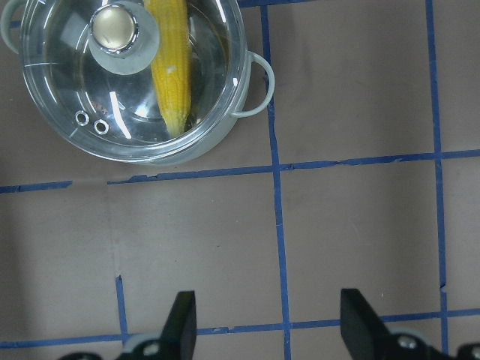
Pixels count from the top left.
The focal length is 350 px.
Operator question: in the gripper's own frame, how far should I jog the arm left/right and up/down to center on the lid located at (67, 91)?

left by 21.3 cm, up by 13.3 cm

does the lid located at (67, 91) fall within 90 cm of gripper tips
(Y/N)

Y

